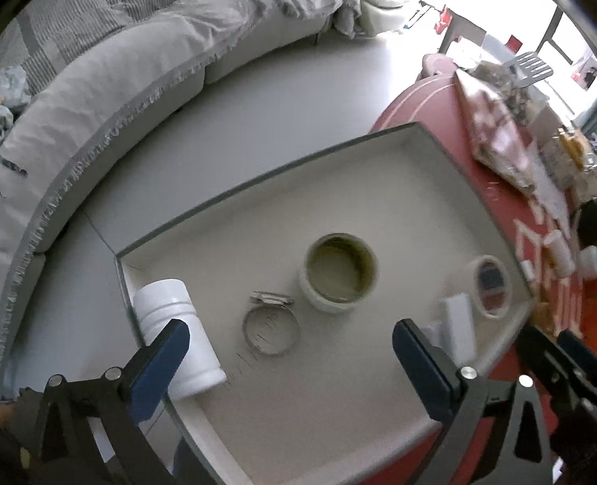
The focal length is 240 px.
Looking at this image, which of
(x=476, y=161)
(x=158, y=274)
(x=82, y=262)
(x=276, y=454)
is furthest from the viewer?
(x=82, y=262)

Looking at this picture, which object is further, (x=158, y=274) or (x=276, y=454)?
(x=158, y=274)

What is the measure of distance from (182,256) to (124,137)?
24.03 inches

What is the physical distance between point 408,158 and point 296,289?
0.568ft

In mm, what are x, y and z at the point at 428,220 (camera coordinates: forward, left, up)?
(195, -117, 21)

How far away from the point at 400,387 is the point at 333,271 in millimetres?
102

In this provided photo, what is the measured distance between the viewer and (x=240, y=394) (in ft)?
0.451

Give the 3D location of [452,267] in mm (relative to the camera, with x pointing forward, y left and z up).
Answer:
(180, -134, -20)

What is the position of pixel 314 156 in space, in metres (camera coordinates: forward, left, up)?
(0.175, -0.012, 0.065)

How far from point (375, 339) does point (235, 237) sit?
0.127 meters

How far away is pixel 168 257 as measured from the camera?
169mm

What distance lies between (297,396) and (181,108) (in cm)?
110.3

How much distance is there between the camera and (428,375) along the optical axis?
0.233 feet

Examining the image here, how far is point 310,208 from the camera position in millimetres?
192

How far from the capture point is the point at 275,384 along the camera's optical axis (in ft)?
0.465

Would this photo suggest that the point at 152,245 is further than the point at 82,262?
No

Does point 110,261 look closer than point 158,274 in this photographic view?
No

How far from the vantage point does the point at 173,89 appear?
1.787ft

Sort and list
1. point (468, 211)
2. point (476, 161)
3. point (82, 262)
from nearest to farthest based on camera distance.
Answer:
point (468, 211) < point (476, 161) < point (82, 262)

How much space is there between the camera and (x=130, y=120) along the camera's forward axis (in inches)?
18.70

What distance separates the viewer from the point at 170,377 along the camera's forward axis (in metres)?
0.081

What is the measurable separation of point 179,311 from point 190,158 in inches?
30.35

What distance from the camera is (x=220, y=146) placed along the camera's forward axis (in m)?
0.778
